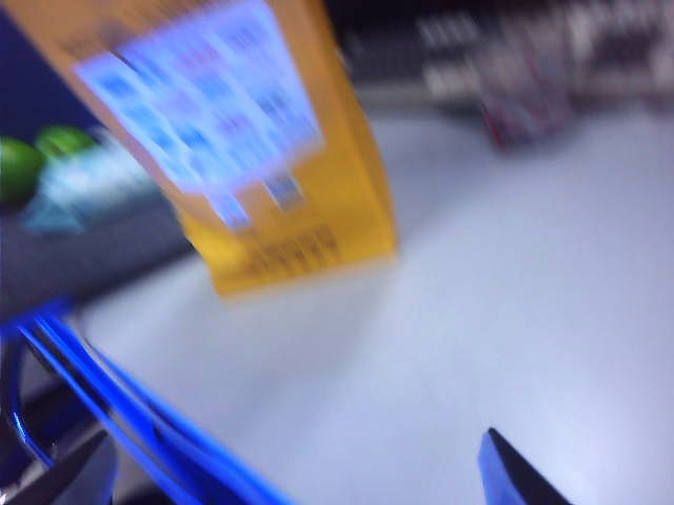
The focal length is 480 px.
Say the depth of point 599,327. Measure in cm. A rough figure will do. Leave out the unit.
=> 27
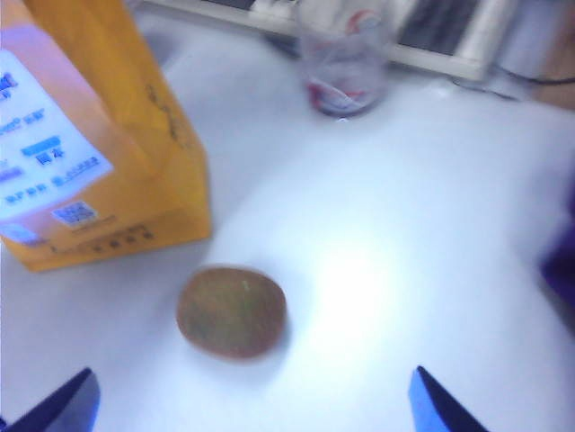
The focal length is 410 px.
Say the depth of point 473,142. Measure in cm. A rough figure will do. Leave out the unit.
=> 36
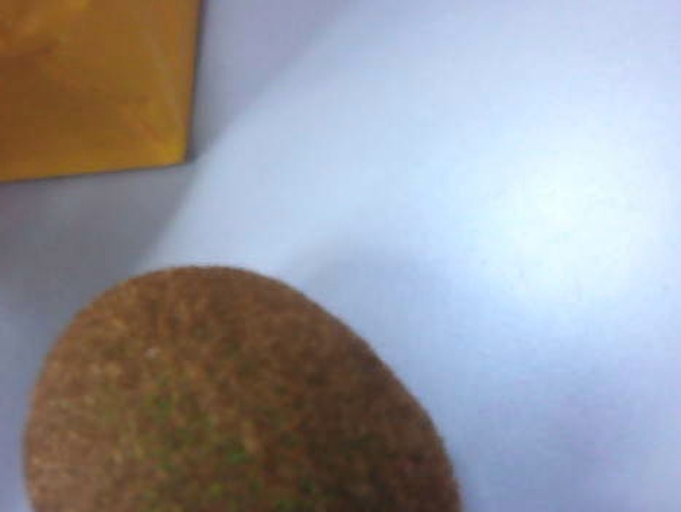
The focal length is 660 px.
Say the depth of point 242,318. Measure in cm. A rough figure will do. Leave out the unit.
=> 9
